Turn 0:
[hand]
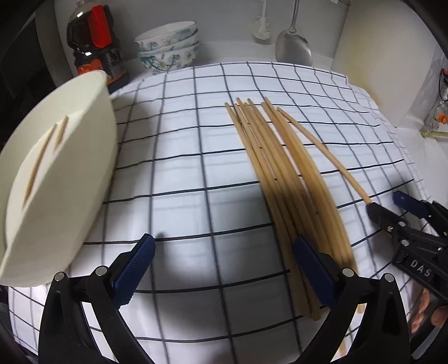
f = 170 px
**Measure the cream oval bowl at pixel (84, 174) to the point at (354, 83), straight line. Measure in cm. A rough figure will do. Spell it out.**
Fifty-six centimetres

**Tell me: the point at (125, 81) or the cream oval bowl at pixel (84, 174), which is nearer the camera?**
The cream oval bowl at pixel (84, 174)

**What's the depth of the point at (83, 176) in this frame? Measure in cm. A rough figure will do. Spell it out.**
Nine centimetres

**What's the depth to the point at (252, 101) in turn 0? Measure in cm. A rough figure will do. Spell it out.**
Twenty-one centimetres

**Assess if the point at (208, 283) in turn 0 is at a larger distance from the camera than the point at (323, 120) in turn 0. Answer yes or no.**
No

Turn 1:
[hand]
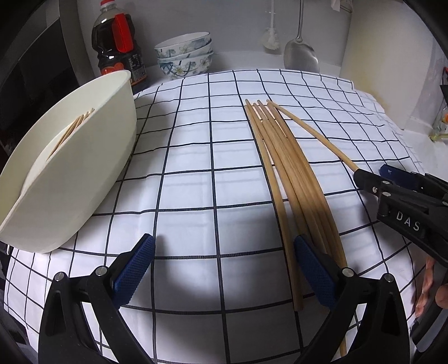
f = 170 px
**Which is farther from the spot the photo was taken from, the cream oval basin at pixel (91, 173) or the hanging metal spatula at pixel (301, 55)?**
The hanging metal spatula

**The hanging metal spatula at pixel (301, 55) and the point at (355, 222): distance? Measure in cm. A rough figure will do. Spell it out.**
Thirty-five centimetres

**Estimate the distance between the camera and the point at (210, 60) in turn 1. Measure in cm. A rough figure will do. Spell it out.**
Twenty-eight centimetres

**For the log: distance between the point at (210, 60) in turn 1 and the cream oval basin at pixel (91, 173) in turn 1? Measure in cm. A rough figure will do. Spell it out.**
Thirty-one centimetres

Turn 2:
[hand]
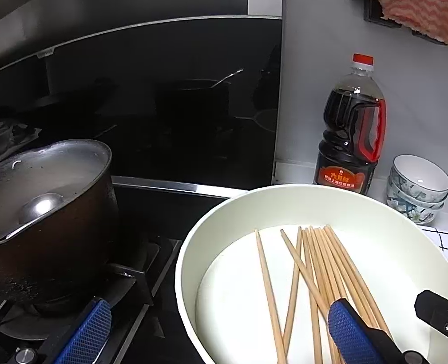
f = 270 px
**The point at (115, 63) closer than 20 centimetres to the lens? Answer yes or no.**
No

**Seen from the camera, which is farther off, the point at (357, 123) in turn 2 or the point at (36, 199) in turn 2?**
The point at (357, 123) in turn 2

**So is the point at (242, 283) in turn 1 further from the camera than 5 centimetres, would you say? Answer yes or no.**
Yes

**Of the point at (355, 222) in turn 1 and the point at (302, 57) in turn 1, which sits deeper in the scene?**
The point at (302, 57) in turn 1

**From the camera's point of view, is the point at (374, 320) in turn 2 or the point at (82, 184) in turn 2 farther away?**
The point at (82, 184) in turn 2

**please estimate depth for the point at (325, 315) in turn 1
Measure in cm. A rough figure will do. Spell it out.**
Eight centimetres

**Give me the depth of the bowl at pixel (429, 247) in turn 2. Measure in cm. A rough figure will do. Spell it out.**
Twenty-five centimetres

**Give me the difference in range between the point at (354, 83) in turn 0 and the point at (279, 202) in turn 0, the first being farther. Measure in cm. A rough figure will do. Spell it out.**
Sixteen centimetres

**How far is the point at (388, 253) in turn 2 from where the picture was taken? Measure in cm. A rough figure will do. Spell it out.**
Thirty centimetres

